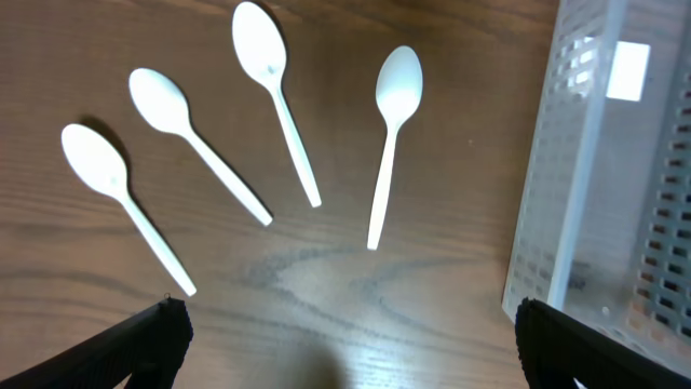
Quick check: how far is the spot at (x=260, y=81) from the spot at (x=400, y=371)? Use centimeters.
27.6 cm

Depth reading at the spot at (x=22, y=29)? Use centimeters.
28.7 cm

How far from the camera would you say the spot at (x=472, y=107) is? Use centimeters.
29.0 cm

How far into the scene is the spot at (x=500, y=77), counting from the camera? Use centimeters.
28.8 cm

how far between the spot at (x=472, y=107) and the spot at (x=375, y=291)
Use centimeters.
17.5 cm

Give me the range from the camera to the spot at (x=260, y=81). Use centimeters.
28.4 cm

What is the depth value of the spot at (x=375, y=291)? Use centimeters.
30.4 cm

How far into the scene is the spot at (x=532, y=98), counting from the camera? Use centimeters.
28.9 cm

